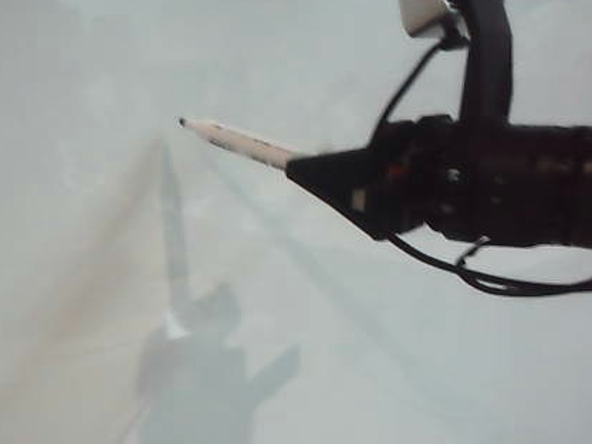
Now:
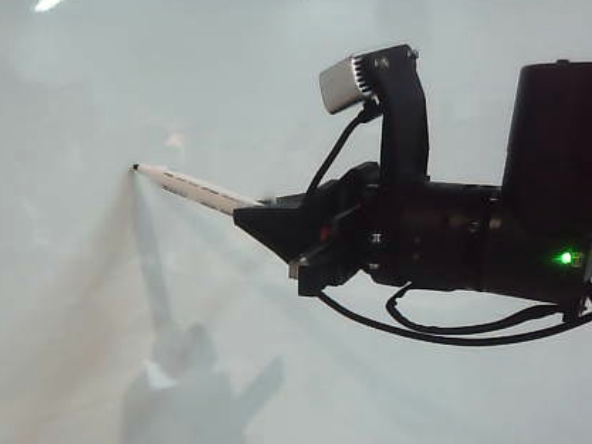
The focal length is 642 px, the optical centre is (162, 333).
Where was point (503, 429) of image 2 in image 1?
[530, 399]
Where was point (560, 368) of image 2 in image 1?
out of view
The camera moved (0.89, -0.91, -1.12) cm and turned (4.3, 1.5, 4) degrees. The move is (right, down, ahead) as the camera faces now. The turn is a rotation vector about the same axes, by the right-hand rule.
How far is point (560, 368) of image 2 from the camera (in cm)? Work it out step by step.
Match in image 1: out of view, so can't triangulate
Depth: about 73.3 cm
